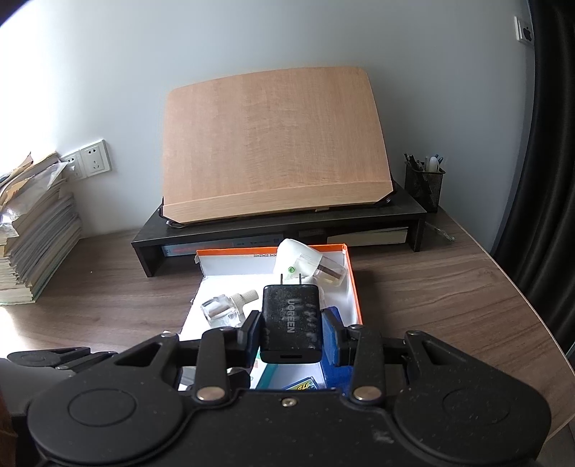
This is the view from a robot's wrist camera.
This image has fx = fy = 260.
Operator: Pixel [295, 83] nearer to the lens than pixel [464, 133]? (Y/N)
Robot: Y.
Operator: i need the depth for pixel [176, 406]
Roughly is fine.
Robot: About 0.05 m.
Operator: I'd like to know which is nearer the camera: pixel [117, 243] or pixel [431, 45].
Robot: Pixel [431, 45] is in front.
Operator: What is the depth value of pixel [220, 52]? Roughly is fine.
Robot: Depth: 0.42 m.
Operator: Depth of pixel [388, 296] from the viewer? Roughly is fine.
Robot: Its depth is about 0.35 m.
